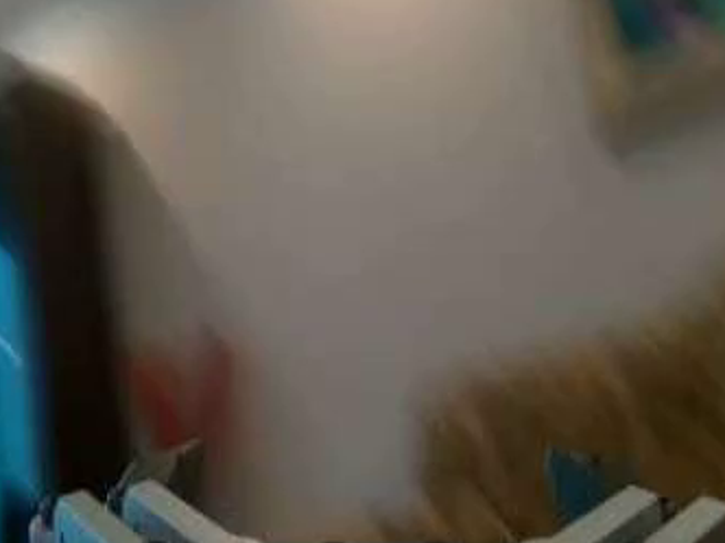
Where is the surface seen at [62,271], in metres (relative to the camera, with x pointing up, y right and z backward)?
(0.001, -1.050, -2.442)

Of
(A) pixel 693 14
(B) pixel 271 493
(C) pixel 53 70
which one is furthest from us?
(C) pixel 53 70

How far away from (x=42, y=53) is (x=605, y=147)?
2.275 m

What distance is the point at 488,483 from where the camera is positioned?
181.0 cm

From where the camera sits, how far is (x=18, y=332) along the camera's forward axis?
2.345 meters

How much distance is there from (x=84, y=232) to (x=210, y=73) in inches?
25.34

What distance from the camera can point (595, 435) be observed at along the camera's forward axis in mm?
1735

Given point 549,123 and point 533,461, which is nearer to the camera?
point 533,461

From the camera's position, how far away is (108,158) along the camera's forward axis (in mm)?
2764

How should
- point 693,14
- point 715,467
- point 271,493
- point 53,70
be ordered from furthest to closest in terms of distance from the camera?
1. point 53,70
2. point 271,493
3. point 693,14
4. point 715,467

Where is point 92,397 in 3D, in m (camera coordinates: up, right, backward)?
(-0.330, -0.943, -2.460)

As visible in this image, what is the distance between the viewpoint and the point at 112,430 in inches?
99.12

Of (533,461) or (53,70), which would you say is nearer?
(533,461)

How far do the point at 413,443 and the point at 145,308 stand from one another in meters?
1.102

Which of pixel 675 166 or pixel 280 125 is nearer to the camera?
pixel 675 166

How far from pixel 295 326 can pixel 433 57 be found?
801 mm

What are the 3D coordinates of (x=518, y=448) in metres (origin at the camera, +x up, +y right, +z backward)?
(-0.328, 0.386, -1.805)

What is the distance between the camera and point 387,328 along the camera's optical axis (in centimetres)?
227.1

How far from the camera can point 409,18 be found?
2309mm

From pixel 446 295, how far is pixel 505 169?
338 millimetres

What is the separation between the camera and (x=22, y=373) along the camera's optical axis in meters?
2.320

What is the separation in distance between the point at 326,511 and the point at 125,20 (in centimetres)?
163.5

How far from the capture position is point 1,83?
2419mm
